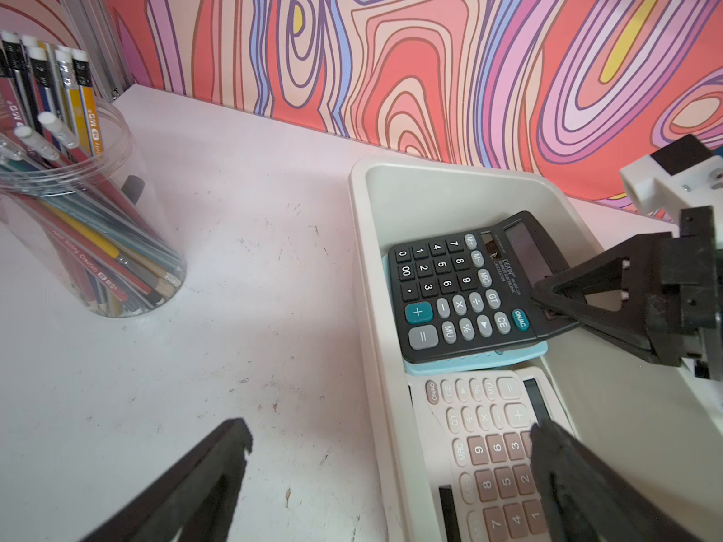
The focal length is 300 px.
The pencils at <73, 84> lie at roughly 20.2 cm from the camera.
By my estimate, the blue calculator at <477, 364> is 24.4 cm from the camera.
Seen from the camera, the storage box at <420, 187> lies at a depth of 26.8 cm.
In the real scene, the black calculator at <463, 286> and the pencils at <73, 84> are separated by 30.0 cm, point to point.
Going straight from the storage box at <420, 187> to the blue calculator at <477, 364> covers 15.1 cm.
Weighing the surface at <594, 36> against the surface at <104, 278> for camera distance, the nearer is the surface at <104, 278>.
The estimated depth of the surface at <687, 186> from the camera is 18.6 cm.
Comparing the black calculator at <463, 286> and the surface at <608, 158>, the more distant object is the surface at <608, 158>.
